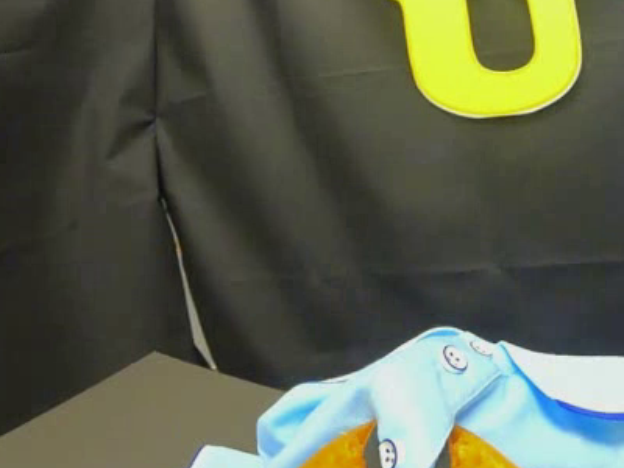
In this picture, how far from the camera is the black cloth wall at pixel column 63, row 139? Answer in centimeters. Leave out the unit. 80.6
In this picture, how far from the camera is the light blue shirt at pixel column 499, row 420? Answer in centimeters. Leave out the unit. 13.3
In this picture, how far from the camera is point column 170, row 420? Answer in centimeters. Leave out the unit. 43.2
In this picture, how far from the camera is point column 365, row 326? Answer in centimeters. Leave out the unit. 91.9
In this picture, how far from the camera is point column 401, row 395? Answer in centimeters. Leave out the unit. 13.4
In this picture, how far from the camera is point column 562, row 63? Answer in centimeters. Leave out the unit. 65.2
